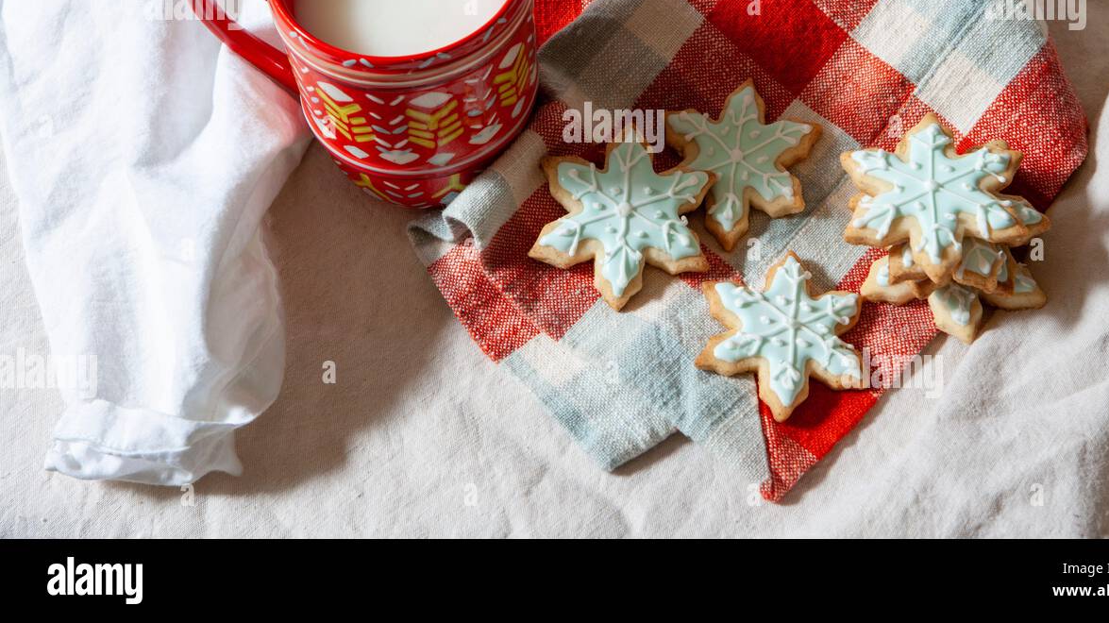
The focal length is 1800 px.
In this picture, how far from the camera is the checkered tea towel, in millimetres? Leave out the unit. 721
what is distance of the red mug to the camera
Answer in millimetres. Leave out the unit. 632
how far is it the checkered tea towel at (820, 39) to point (1100, 21)
Answer in millimetres. Leave out the unit. 124
Say the depth of the snowflake cookie at (936, 197). Answer in millimetres. Leave out the unit. 657
Quick one: depth of point (1100, 21), in millimetres? Leave out the unit. 750
Camera distance of point (750, 302), in millimetres? Leave out the unit. 670
Estimate the true distance between point (378, 238) and the snowflake cookie at (936, 197). Answer in millimetres. Leave out the unit. 217
For this image, determine the depth of point (378, 238). Answer in millimetres. Leave out the unit. 709
